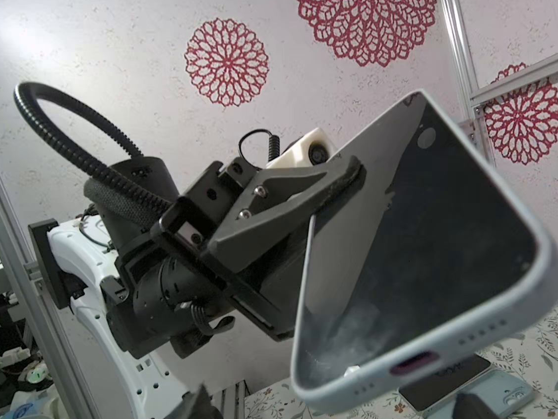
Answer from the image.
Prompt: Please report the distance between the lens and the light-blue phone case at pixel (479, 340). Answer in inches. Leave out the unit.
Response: 2.4

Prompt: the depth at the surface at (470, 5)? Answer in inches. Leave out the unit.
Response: 28.8

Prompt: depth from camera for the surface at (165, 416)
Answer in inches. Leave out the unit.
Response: 16.3

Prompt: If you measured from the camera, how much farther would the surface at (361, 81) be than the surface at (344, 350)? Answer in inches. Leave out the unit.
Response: 27.3

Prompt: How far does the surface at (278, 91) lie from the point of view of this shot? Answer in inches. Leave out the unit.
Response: 29.7

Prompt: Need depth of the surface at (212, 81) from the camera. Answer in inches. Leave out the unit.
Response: 29.2

